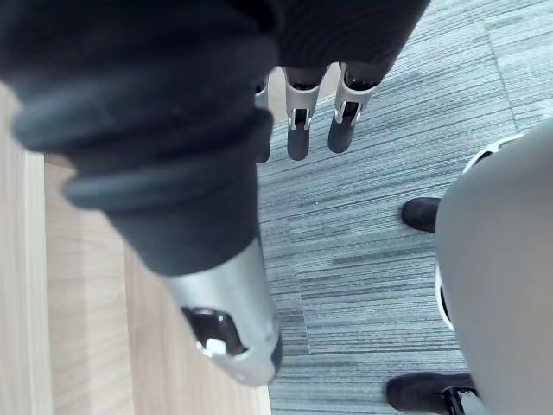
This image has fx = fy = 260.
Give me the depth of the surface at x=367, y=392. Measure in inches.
21.2 inches, roughly.
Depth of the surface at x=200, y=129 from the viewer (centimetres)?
Depth: 4.7 centimetres.
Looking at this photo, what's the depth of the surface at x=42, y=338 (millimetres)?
The depth is 253 millimetres.
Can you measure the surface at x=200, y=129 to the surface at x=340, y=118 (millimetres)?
Just about 132 millimetres.
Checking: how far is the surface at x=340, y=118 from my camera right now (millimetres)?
Around 159 millimetres.
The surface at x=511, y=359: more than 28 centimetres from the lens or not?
No.
